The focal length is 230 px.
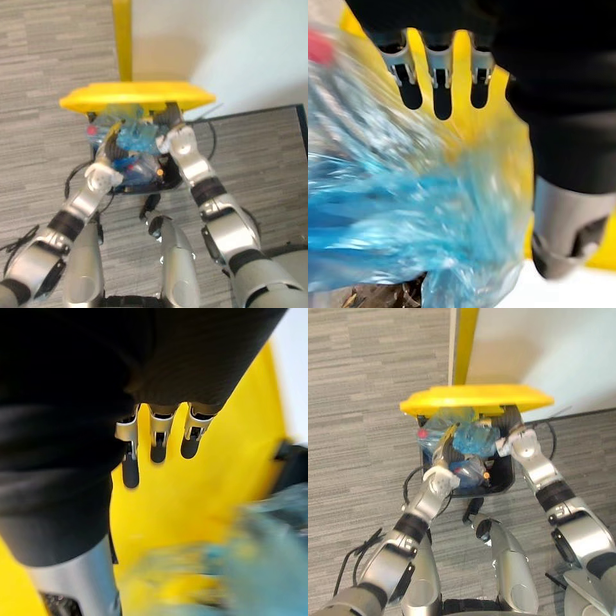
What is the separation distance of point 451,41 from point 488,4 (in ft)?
0.206

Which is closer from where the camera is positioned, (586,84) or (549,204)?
(586,84)

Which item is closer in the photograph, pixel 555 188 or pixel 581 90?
pixel 581 90

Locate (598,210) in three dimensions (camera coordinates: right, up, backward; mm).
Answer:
(51, -21, -85)

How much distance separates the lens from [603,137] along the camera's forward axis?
2.41 inches

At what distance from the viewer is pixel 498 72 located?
0.210m

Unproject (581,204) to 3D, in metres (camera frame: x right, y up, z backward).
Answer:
(0.045, -0.019, -0.086)

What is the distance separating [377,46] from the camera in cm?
10.9

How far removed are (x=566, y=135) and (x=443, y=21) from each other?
0.155 ft

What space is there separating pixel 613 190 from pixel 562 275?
0.060 meters

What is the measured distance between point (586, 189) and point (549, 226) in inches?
1.14

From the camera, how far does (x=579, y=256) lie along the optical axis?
0.337 feet

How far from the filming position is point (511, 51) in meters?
0.063

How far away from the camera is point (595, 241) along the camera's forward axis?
9.8cm

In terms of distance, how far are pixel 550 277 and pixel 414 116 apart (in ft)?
0.503

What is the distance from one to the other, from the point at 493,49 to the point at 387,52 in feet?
0.239

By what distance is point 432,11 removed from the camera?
0.198 ft

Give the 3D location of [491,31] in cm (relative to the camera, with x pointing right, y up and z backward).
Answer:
(0.8, 3.4, -6.3)

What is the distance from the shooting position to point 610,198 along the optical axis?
0.081 meters

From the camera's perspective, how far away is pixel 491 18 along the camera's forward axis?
0.060m
